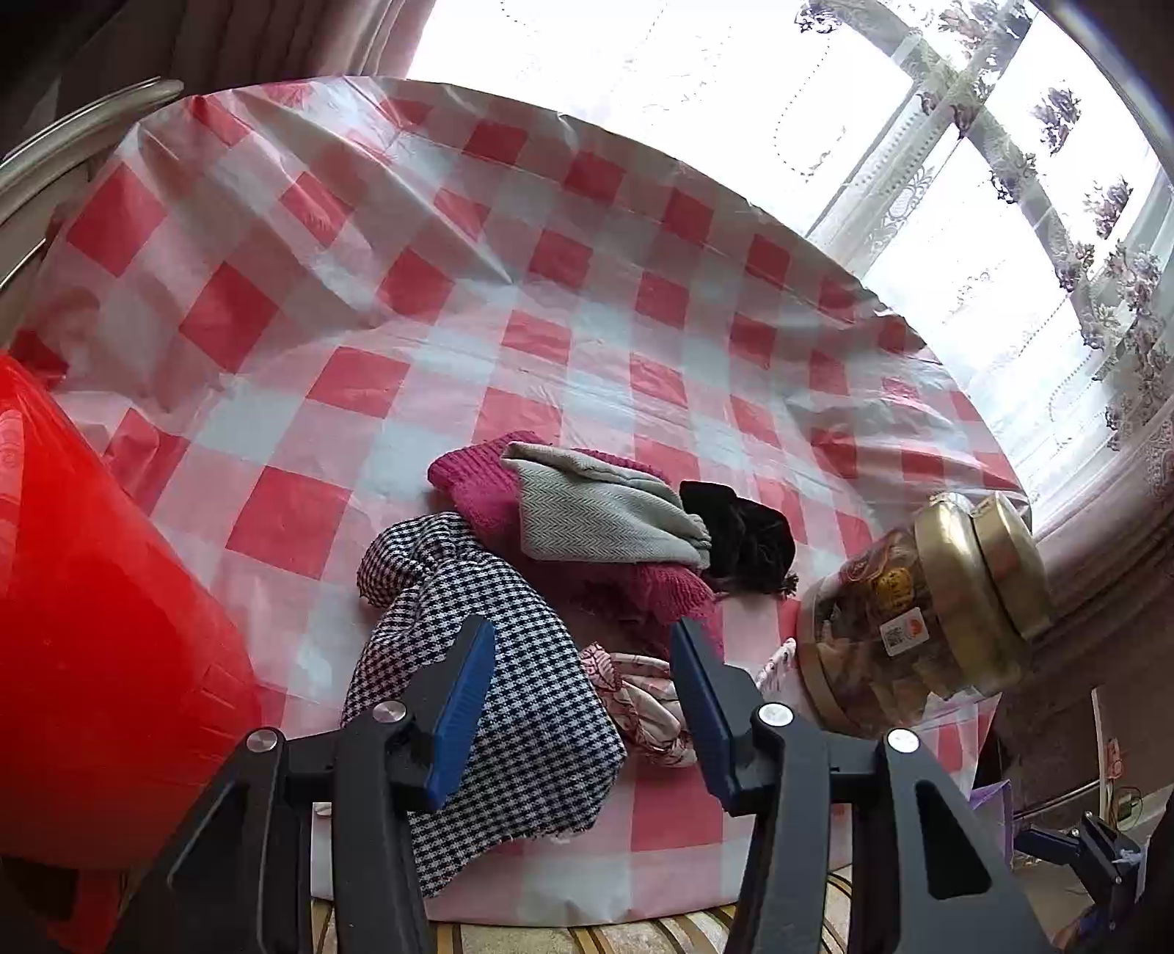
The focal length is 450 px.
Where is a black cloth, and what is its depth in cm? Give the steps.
Location: (748, 535)
Edge pixels: (738, 496), (738, 593)
Apparent span = 593 - 496 = 97 px
Actual span: about 6.5 cm
Depth = focal length * actual span / apparent span = 450 * 6.5 / 97 = 30.2 cm
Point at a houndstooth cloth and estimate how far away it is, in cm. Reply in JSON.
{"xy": [533, 685], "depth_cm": 14.8}
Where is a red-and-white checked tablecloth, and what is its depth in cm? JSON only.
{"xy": [366, 293], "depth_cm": 28.2}
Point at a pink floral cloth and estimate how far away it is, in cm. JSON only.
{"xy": [646, 696], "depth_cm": 18.0}
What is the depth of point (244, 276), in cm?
19.9
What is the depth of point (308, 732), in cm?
14.8
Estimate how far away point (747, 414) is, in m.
0.419
